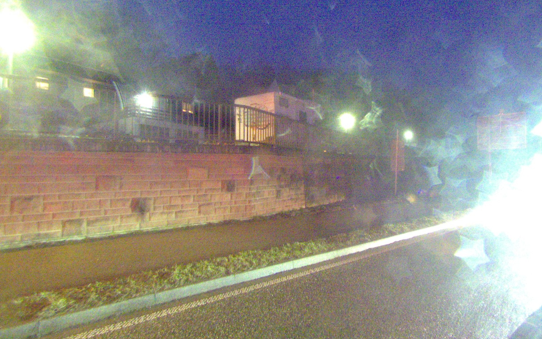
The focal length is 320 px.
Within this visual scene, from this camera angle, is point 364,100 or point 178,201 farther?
point 364,100

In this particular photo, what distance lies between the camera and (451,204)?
37.1 ft

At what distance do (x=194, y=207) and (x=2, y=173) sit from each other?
3305 millimetres

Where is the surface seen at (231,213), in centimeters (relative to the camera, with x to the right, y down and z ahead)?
(-93, 102, 768)

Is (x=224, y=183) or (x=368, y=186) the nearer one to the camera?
(x=224, y=183)

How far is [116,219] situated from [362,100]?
64.6 metres

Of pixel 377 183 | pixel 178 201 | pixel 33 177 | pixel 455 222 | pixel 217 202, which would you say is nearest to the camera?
pixel 33 177

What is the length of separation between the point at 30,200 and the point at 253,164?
452 centimetres

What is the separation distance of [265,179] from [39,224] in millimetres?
4903

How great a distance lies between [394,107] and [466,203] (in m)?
26.2

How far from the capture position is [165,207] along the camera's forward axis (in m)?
6.70

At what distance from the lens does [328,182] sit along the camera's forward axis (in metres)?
12.3

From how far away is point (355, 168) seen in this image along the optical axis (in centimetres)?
1533

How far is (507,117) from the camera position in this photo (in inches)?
918

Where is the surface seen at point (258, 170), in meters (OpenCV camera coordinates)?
(-0.32, 0.02, 8.31)

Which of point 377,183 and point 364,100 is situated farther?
point 364,100

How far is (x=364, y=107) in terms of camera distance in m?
66.0

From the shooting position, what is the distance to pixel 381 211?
956 cm

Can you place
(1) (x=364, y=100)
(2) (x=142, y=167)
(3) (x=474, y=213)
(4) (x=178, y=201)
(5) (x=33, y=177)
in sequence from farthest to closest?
1. (1) (x=364, y=100)
2. (3) (x=474, y=213)
3. (4) (x=178, y=201)
4. (2) (x=142, y=167)
5. (5) (x=33, y=177)

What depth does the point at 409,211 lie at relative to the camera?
9.64 meters

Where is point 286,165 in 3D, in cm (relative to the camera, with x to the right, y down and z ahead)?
(47, -12, 968)

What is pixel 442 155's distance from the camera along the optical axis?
163 feet

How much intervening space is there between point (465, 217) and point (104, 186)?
29.5 ft
